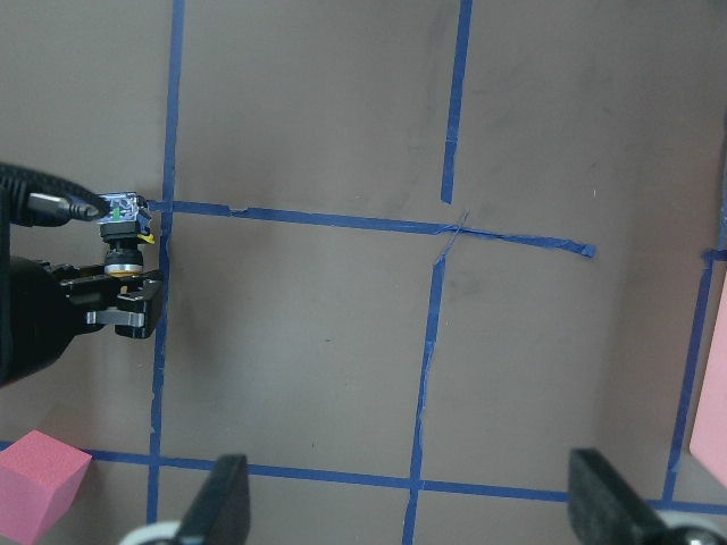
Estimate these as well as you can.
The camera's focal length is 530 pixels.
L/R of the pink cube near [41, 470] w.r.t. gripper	Left.
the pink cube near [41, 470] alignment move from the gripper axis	11.4 inches left, then 5.4 inches down.
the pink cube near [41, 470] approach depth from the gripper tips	10.5 inches.
